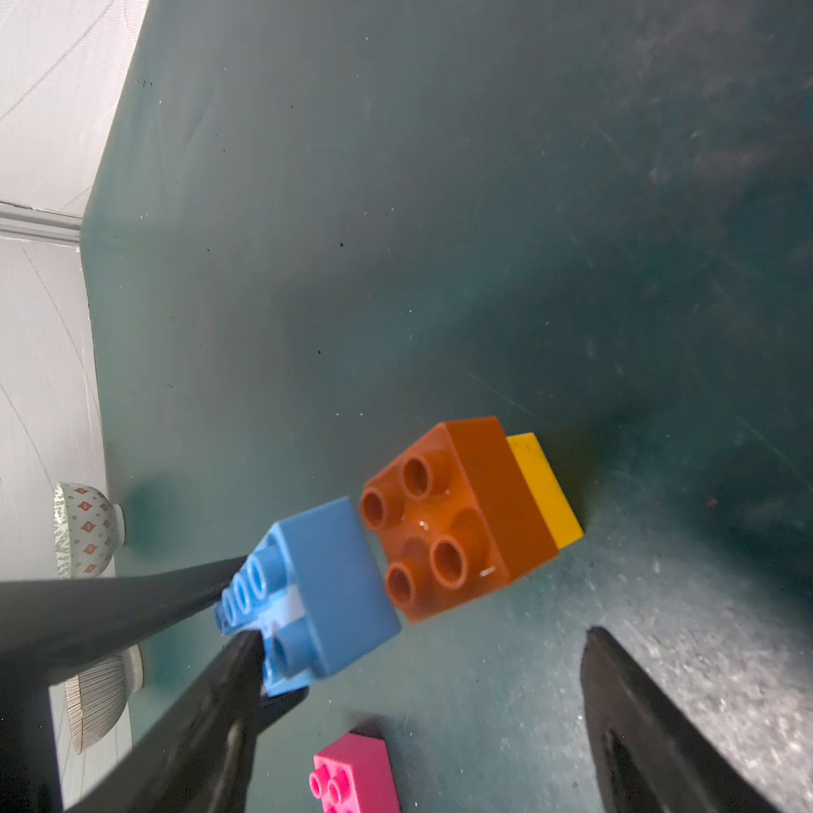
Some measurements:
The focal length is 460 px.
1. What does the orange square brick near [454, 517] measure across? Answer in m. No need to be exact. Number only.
0.03
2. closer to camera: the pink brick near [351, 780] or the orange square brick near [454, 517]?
orange square brick
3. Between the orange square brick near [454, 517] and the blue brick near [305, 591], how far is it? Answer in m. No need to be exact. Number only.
0.04
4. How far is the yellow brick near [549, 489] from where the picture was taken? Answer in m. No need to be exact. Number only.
0.13
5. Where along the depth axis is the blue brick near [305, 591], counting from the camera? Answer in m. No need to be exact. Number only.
0.10
